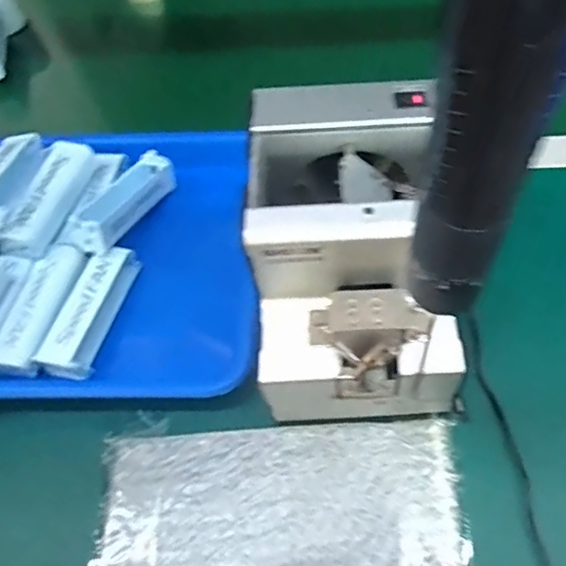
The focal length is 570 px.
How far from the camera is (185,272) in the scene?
1.831ft

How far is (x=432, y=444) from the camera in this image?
0.384 m

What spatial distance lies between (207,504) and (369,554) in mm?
109

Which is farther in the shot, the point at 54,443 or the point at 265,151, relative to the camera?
the point at 54,443

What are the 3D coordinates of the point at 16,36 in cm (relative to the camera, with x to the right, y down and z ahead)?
(-31.1, -29.3, 70.4)

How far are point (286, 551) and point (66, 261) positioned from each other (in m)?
0.277

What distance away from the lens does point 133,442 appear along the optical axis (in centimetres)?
41.7

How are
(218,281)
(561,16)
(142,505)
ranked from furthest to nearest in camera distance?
1. (218,281)
2. (142,505)
3. (561,16)

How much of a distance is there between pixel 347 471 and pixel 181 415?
130mm

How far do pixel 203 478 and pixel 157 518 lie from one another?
0.036 metres

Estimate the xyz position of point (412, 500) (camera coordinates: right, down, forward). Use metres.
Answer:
(0.085, 0.139, 0.368)

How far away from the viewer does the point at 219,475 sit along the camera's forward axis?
0.395 m

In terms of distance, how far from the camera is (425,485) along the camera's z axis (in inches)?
14.61

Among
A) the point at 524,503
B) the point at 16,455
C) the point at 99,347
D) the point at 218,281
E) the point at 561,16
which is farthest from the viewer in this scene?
the point at 218,281

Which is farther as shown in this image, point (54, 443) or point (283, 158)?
point (54, 443)

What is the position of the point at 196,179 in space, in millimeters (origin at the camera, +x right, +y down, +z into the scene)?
(-78, -97, 543)

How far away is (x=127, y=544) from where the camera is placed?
385 millimetres

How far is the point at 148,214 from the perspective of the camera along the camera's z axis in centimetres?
51.0

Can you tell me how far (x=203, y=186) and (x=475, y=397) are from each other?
12.24 inches

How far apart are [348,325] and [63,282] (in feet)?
0.820

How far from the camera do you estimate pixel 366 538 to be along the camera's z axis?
36.2 cm

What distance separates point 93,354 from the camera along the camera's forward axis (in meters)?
0.452

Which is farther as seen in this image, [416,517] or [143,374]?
[143,374]
